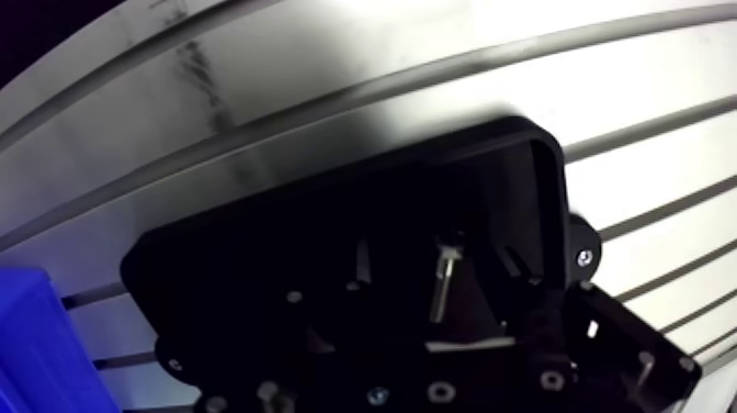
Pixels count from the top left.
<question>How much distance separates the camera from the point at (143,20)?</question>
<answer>Looks like 14.3 cm.</answer>
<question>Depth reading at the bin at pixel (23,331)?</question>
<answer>About 16.7 cm from the camera.</answer>
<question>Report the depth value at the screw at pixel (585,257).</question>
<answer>It's roughly 18.0 cm from the lens.</answer>
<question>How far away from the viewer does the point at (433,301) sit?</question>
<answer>I'd say 18.6 cm.</answer>
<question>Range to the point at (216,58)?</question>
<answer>Roughly 15.2 cm.</answer>
